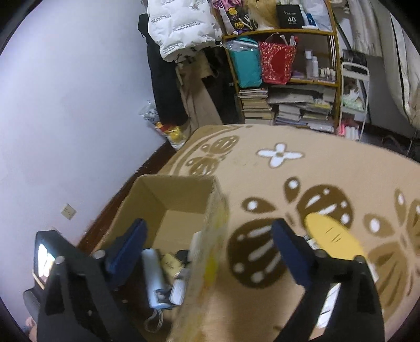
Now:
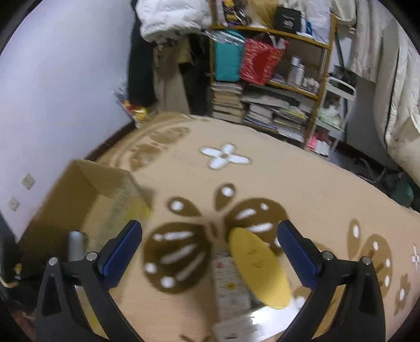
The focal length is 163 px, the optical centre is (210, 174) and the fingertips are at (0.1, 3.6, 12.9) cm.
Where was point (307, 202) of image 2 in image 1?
[358, 181]
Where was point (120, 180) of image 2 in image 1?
[209, 185]
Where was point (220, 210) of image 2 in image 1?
[292, 202]
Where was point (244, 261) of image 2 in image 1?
[324, 239]
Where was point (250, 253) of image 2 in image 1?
[328, 231]
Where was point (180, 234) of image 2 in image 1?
[261, 229]
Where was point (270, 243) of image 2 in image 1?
[339, 220]
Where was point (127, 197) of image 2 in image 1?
[215, 200]
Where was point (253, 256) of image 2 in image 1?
[330, 233]
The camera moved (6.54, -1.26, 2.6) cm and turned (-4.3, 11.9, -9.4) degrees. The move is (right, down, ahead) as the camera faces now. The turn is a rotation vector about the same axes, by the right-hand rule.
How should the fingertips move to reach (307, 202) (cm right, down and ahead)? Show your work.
In image 1: (358, 181)
Lens distortion: too large to triangulate
Depth ≈ 27.4 cm
Right of the camera ≈ 19.1 cm
Down from the camera ≈ 5.4 cm
Offset = (right, down, depth) − fingertips = (19.1, 5.4, 27.4) − (0.1, 3.6, 12.9) = (19.0, 1.8, 14.5) cm
Between the fingers? no
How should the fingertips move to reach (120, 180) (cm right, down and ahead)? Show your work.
In image 1: (209, 185)
Lens distortion: too large to triangulate
Depth ≈ 20.9 cm
Right of the camera ≈ -12.9 cm
Down from the camera ≈ 0.9 cm
Offset = (right, down, depth) − fingertips = (-12.9, 0.9, 20.9) − (0.1, 3.6, 12.9) = (-13.0, -2.7, 8.0) cm
Between the fingers? no
